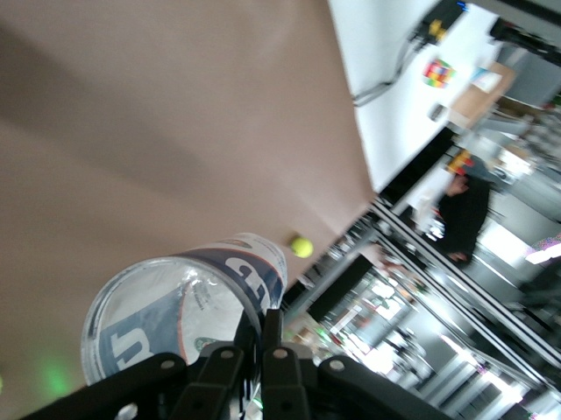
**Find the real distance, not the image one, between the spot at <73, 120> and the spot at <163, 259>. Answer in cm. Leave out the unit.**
32.9

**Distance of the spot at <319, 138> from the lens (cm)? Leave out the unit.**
81.4

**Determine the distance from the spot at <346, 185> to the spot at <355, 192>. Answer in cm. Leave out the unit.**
13.1

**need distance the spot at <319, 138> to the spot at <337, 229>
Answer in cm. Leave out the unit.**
69.7

